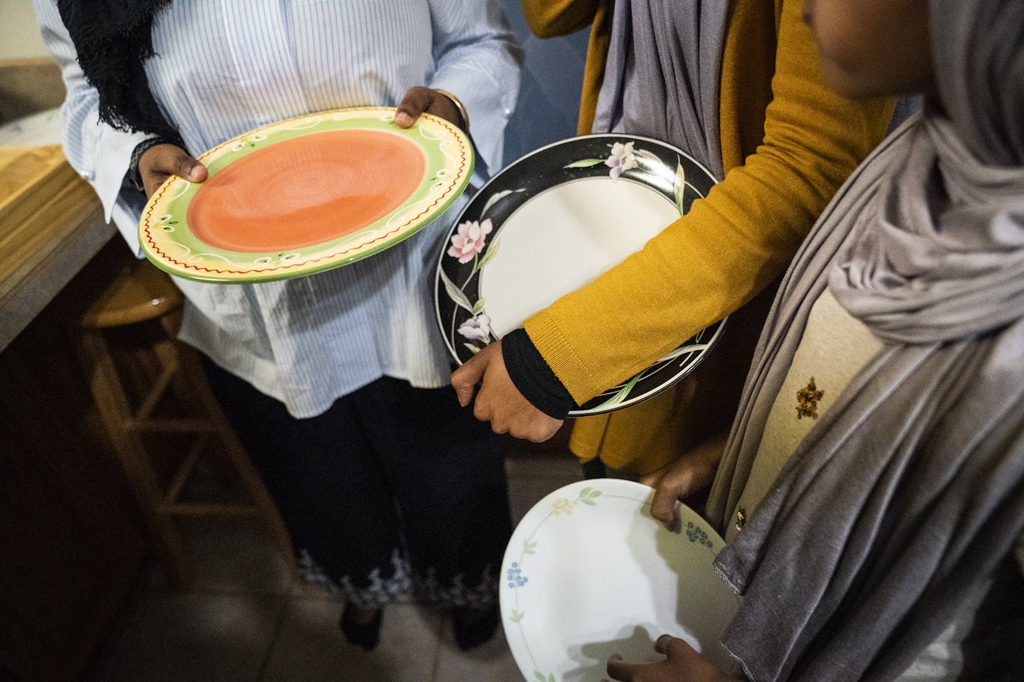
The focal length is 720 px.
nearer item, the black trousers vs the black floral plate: black floral plate
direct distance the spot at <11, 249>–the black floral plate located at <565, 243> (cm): 61
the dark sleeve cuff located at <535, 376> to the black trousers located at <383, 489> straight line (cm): 57
